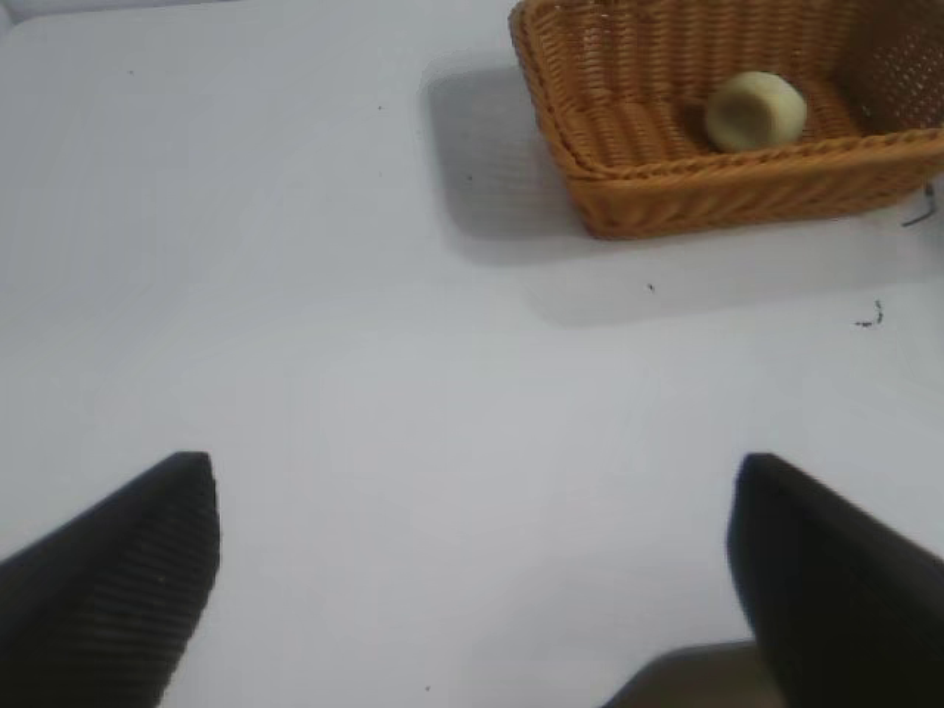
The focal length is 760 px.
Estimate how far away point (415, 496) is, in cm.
35.3
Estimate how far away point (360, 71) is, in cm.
54.6
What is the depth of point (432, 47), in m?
0.563
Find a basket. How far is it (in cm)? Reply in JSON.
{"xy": [693, 192], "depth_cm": 38.8}
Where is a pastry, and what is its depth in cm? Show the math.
Pixel: (754, 109)
Endpoints: (704, 116), (805, 105)
Size in the image = sqrt((805 - 704)^2 + (116 - 105)^2) = 102 px
Real size: about 5.9 cm
Depth = focal length * real size / size in the image = 760 * 5.9 / 102 = 44.0 cm
